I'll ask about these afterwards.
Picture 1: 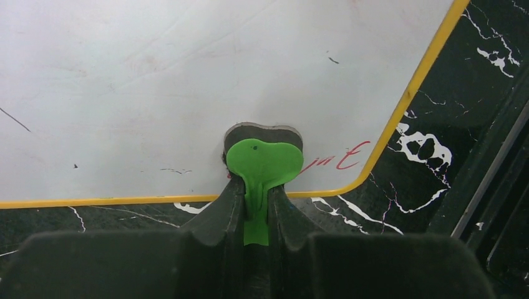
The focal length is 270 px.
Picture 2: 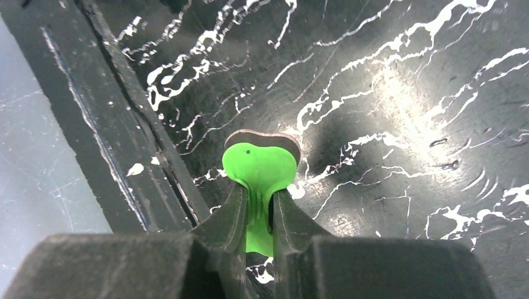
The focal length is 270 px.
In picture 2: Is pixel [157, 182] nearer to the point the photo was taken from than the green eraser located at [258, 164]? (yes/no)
no
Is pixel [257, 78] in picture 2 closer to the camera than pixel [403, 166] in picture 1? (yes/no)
no
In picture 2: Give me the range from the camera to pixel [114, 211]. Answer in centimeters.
approx. 35.5 cm
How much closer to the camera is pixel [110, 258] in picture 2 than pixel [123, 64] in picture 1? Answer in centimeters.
7.7 cm
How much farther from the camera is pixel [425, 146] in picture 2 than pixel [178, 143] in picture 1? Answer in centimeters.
9.0 cm
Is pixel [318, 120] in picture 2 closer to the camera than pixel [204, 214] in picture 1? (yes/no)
no
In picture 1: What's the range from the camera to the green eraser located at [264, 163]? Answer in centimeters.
approx. 12.4 cm
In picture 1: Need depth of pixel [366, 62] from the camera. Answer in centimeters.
approx. 11.5 cm
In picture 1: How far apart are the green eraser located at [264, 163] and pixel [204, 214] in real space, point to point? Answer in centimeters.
approx. 4.2 cm
